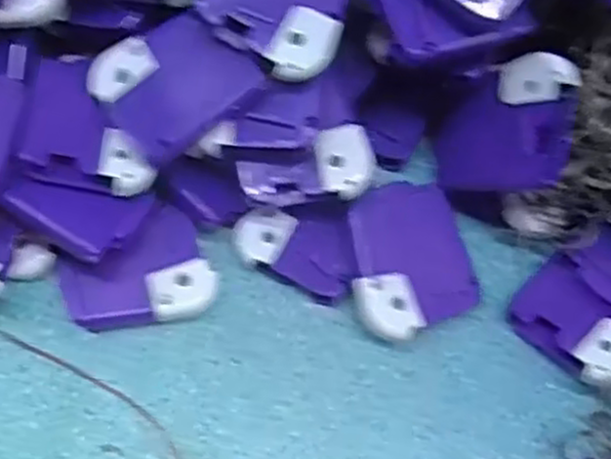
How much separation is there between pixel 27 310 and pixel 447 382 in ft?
0.580

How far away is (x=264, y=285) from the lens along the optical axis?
0.335m

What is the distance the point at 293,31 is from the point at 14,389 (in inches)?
7.07

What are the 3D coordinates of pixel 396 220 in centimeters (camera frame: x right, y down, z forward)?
(3.7, -0.4, 32.7)

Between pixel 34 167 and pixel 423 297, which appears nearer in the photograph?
pixel 34 167

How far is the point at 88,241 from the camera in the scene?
29.7cm

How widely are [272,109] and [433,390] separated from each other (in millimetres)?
132

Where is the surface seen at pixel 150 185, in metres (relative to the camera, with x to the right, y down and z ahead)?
(-0.064, -0.018, 0.317)

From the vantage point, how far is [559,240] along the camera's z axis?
0.332m

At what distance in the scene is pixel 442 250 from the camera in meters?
0.332

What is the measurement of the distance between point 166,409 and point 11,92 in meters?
0.141

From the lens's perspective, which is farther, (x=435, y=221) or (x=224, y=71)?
(x=435, y=221)

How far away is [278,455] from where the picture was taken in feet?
1.013

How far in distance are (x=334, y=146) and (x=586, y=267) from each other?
11.3 cm

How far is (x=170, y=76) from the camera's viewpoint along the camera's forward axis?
11.96 inches

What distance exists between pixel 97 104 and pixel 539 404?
0.712ft

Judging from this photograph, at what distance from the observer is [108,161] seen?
0.993ft

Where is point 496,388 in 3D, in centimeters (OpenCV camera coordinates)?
(7.8, 6.5, 32.9)

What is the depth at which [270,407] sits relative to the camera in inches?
12.42

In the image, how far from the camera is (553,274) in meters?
0.333
